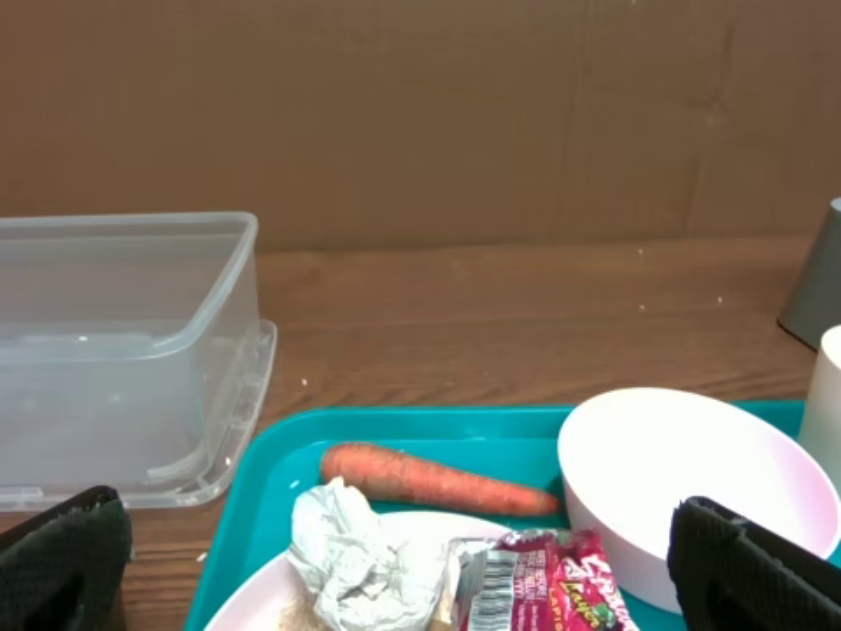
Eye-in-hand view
### Counting pixel columns from the left edge, does the red shiny snack wrapper sit in a lower-numbered column than the white tissue?
no

### If a level laser beam moves downward across the image from its top, which of the white tissue or the orange carrot does it cross first?
the orange carrot

### If you had to nudge the red shiny snack wrapper out of the gripper's reach, which direction, left or right, in the camera frame would you nudge it?
right

### Rotating the picture 90 degrees counterclockwise, which would sit farther right, the orange carrot or the red shiny snack wrapper?
the red shiny snack wrapper

